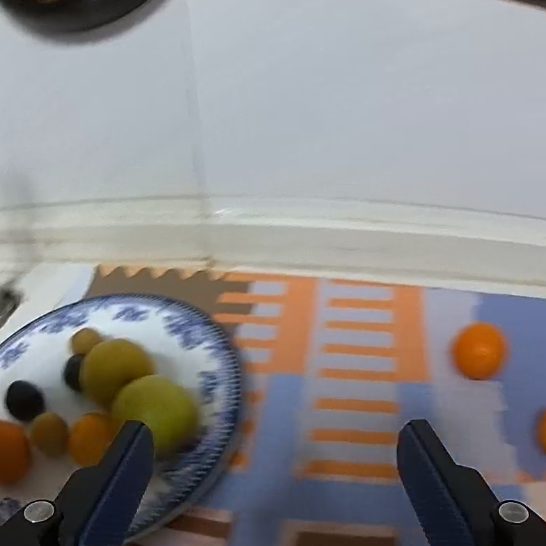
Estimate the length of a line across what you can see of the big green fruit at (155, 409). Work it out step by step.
True size: about 4.7 cm
Edges: (127, 385), (193, 442)
Size in pixels = sqrt((193 - 127)^2 + (442 - 385)^2) = 87 px
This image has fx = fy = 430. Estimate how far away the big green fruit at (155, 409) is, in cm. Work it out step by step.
Depth = focal length * true size / size in pixels = 430 * 4.7 / 87 = 23.2 cm
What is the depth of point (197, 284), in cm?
36.5
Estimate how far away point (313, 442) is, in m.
0.245
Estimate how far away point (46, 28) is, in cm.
27.1
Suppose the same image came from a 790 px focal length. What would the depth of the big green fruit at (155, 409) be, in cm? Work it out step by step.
Depth = focal length * true size / size in pixels = 790 * 4.7 / 87 = 42.7 cm
